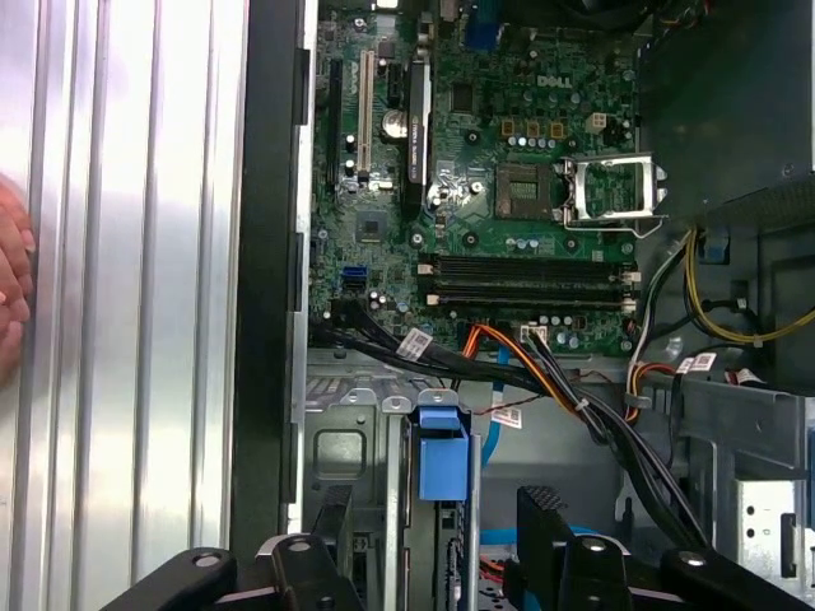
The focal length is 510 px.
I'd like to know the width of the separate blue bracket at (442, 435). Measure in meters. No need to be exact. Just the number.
0.02
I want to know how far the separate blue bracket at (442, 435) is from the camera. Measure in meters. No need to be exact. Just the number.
0.22
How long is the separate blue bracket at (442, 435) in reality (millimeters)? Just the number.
40
